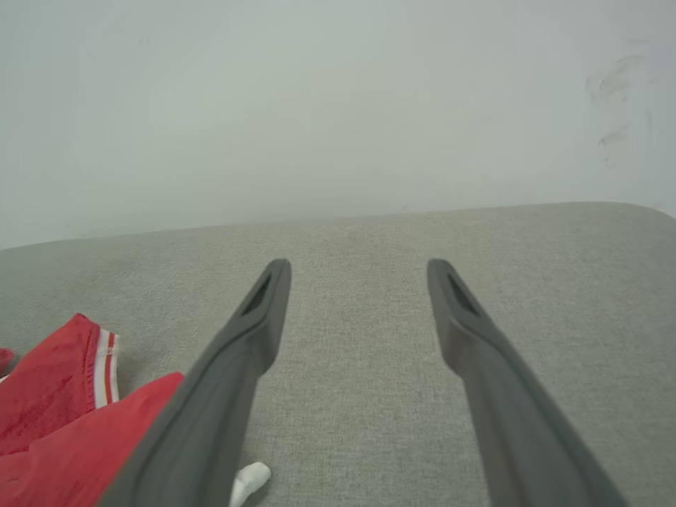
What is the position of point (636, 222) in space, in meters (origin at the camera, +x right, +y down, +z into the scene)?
(0.355, -0.037, 0.383)

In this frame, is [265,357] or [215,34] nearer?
[265,357]

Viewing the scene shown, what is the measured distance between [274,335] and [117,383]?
269 mm

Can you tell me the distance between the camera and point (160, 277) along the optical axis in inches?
15.84

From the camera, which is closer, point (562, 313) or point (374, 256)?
point (562, 313)

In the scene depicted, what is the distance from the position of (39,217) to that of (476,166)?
37.62 inches

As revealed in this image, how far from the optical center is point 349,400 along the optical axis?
0.242 meters

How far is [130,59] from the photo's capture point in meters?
0.571

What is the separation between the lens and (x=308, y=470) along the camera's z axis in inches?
8.32

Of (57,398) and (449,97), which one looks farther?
(449,97)

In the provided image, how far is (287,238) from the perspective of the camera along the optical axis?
0.446 meters

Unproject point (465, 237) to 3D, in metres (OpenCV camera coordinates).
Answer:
(0.146, -0.019, 0.388)

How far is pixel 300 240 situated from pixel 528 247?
0.262 meters

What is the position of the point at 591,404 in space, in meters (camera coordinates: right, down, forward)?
(0.166, 0.099, 0.214)

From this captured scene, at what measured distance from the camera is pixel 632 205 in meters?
0.429

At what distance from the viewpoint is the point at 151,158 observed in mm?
673

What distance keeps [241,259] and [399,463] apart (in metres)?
0.282

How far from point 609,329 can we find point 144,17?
28.66 inches

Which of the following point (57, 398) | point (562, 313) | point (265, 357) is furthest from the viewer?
point (562, 313)

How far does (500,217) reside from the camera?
16.70 inches

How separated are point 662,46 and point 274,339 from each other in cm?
70.2

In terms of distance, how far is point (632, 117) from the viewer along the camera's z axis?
0.520 meters

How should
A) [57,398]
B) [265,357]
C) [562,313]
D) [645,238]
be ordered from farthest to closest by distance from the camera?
[645,238]
[562,313]
[57,398]
[265,357]
